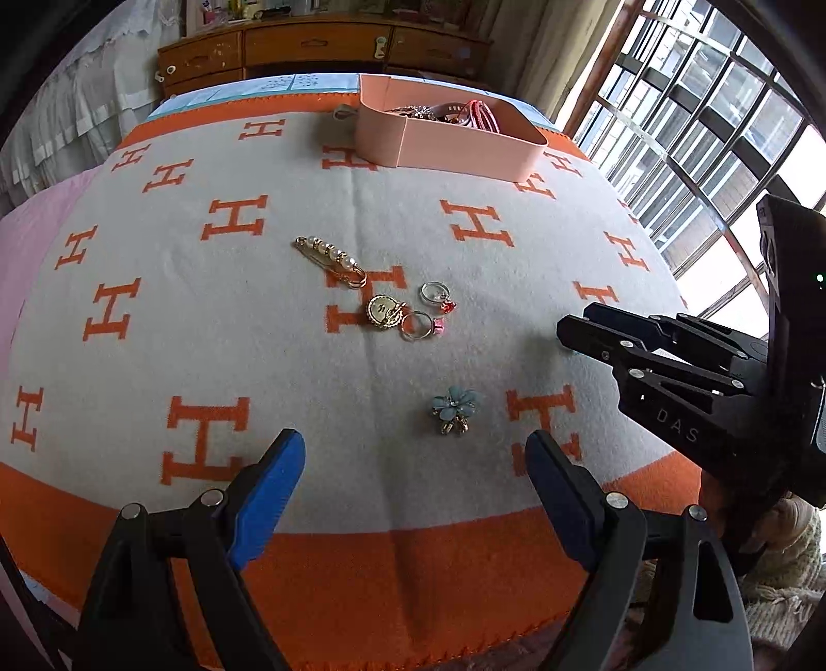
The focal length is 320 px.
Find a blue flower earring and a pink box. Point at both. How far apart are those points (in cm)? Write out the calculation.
Blue flower earring: at (457, 406), depth ≈ 15.1 cm
Pink box: at (391, 141), depth ≈ 20.8 cm
Offset in the image plane ≈ 19.3 cm
Depth offset = 20.8 - 15.1 = 5.7 cm
Total distance = √(offset in the image plane² + depth offset²) = √(19.3² + 5.7²) = 20.1 cm
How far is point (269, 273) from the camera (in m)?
0.164
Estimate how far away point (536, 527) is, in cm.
13.0
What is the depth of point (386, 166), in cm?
23.0
